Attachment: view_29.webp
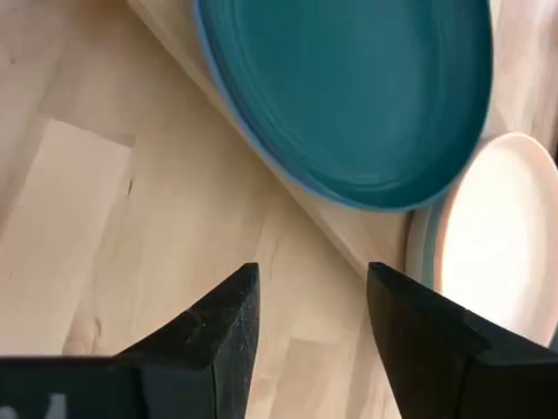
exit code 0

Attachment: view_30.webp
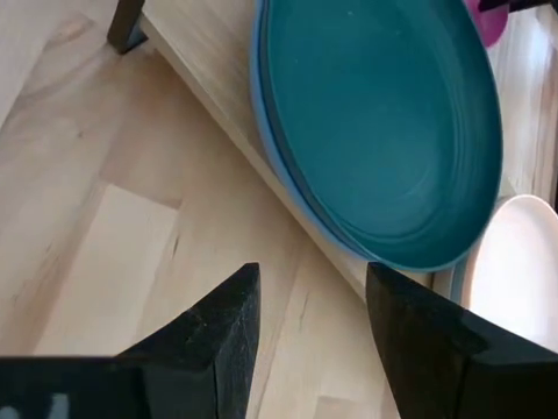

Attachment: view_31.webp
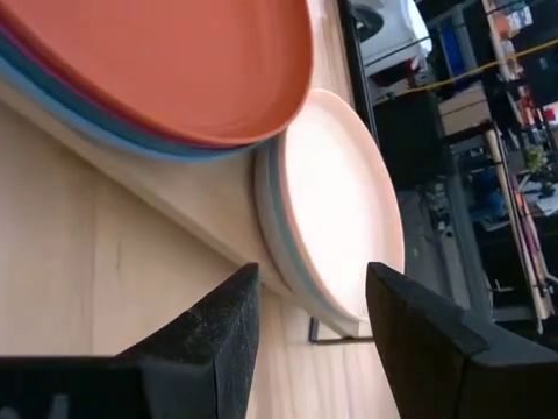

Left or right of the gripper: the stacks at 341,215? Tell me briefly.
The stacks at 341,215? right.
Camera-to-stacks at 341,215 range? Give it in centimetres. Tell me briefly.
Around 32 cm.
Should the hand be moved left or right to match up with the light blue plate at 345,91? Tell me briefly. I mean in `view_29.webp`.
Right, that's it.
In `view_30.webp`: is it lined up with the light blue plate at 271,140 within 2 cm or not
No.
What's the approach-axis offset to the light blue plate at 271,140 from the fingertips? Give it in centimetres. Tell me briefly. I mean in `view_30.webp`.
I'd say 7 cm.
